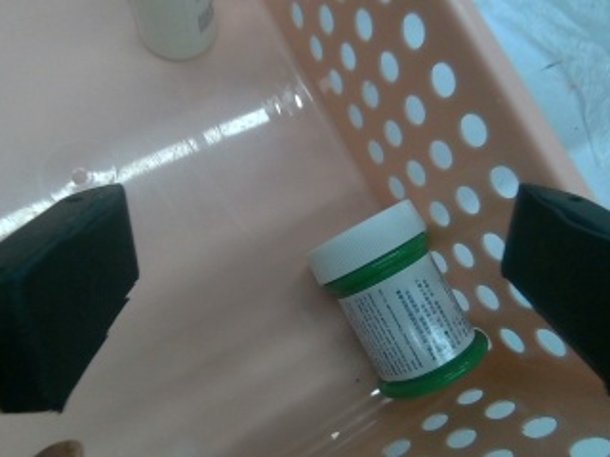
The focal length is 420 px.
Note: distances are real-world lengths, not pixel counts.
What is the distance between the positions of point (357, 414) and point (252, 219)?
8.3 centimetres

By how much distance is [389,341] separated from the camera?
0.415 feet

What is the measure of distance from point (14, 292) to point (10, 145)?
12.2 centimetres

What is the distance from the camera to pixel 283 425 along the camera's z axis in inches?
5.88

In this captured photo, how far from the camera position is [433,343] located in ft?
0.405

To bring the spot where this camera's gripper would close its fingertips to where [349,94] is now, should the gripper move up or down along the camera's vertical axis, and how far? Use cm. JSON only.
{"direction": "up", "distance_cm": 4.3}

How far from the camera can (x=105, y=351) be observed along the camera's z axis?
0.470 ft

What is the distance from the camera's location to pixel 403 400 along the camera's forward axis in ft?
0.507

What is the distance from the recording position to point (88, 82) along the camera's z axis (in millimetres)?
159

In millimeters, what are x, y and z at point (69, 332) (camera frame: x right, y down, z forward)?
(-39, 17, 68)

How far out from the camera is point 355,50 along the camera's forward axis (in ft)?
0.435

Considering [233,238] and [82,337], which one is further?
[233,238]

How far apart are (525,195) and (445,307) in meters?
0.053

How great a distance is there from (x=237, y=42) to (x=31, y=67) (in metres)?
0.080

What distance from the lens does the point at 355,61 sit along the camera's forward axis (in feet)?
0.444

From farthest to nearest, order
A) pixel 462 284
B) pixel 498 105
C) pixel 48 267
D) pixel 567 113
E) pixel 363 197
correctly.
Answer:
1. pixel 567 113
2. pixel 363 197
3. pixel 462 284
4. pixel 498 105
5. pixel 48 267

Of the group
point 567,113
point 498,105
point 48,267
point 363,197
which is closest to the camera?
point 48,267

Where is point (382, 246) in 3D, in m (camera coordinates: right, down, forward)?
(0.023, 0.005, 0.123)

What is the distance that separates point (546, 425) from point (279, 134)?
0.421 feet

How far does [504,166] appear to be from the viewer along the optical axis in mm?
101

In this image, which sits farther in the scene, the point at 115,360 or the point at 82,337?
the point at 115,360

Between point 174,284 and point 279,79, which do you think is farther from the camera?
point 279,79

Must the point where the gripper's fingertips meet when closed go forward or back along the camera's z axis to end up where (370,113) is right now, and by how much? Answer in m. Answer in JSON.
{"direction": "forward", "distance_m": 0.033}

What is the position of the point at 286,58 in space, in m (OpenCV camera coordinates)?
(-0.008, -0.072, 0.173)

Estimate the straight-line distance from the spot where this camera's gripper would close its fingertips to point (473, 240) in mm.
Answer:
50

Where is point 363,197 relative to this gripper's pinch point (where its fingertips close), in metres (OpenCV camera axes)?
(0.020, -0.008, 0.059)

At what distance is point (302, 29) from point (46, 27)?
3.96 inches
